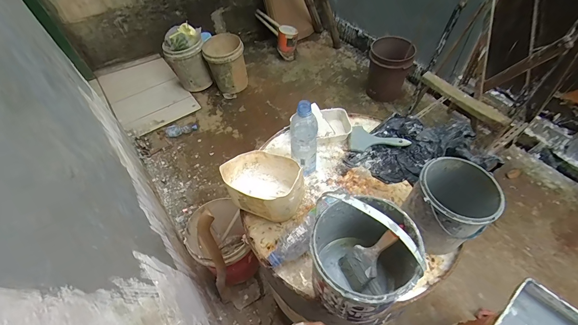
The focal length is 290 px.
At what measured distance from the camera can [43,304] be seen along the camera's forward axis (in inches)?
14.60

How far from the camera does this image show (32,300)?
0.357 m

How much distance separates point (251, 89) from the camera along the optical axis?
263.7cm

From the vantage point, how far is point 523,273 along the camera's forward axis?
5.062 ft

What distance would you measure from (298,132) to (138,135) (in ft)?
6.955

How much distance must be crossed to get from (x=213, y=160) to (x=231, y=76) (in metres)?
0.788

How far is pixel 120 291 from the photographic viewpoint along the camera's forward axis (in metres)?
0.602

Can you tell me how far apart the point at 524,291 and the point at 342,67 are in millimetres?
2264

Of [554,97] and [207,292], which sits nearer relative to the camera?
[207,292]

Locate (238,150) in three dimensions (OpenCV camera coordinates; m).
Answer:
(-0.371, -0.088, 2.113)

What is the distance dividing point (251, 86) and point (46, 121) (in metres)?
1.988

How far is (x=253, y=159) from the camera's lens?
0.768 meters

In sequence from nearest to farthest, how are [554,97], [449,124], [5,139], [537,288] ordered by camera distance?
[5,139], [449,124], [537,288], [554,97]

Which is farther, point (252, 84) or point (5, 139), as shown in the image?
point (252, 84)

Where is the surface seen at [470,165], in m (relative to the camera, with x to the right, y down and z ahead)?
(0.385, 0.006, 0.608)

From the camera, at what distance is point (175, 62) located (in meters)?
2.340

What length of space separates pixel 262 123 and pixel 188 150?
61.5 centimetres

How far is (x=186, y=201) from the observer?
6.226 feet

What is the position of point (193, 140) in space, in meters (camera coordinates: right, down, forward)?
(-0.755, -0.171, 2.265)

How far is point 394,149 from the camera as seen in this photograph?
850mm

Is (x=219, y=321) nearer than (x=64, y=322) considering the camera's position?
No

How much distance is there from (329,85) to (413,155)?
192.3 cm

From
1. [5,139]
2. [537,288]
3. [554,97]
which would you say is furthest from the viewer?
[554,97]
